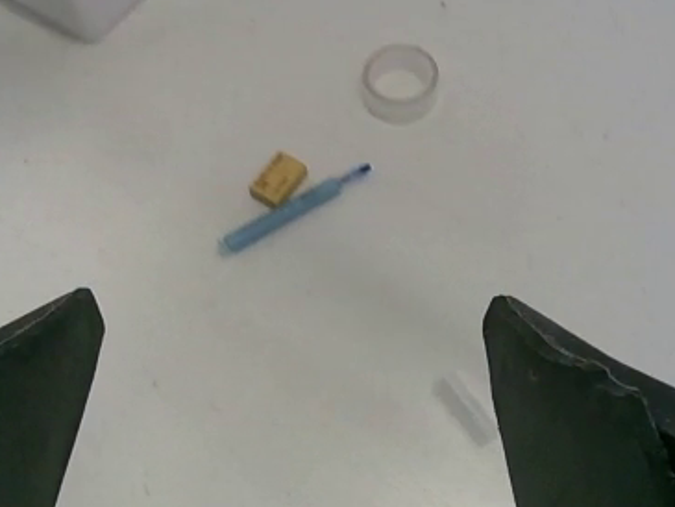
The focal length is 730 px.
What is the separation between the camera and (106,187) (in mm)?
465

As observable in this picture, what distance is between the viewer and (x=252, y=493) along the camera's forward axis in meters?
0.37

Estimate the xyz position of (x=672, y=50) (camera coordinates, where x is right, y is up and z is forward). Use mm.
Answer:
(225, 136, 485)

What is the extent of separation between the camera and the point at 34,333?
0.385 ft

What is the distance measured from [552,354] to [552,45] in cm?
42.8

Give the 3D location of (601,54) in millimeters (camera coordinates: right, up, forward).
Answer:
(178, 134, 487)

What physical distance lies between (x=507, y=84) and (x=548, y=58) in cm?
3.6

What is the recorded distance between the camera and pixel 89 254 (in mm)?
442

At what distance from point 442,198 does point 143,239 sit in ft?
0.61

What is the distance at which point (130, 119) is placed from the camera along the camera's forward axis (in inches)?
19.26

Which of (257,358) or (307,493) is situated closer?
(307,493)

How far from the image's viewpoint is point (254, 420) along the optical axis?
1.276 ft

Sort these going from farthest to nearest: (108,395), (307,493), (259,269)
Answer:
(259,269) > (108,395) > (307,493)

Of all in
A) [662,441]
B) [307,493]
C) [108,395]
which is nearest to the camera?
[662,441]

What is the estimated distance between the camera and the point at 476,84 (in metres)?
0.48

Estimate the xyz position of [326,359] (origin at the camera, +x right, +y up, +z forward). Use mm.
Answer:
(-6, -58, 402)

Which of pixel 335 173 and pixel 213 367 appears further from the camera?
pixel 335 173

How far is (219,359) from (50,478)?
28.1 cm

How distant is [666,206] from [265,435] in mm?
268

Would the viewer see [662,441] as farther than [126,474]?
No

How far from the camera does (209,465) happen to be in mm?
380

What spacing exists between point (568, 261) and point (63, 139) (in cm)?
33.5

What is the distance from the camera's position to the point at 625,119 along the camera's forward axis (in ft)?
1.52
